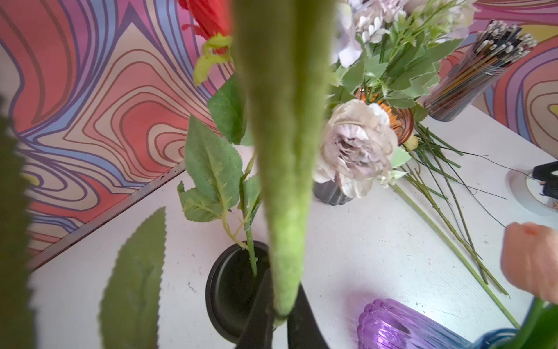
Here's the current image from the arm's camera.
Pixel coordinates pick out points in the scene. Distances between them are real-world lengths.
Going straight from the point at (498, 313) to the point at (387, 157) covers 44 centimetres.
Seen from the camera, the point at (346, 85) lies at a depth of 16 centimetres.
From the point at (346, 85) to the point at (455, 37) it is 19 centimetres.
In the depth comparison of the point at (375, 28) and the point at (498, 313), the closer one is the point at (375, 28).
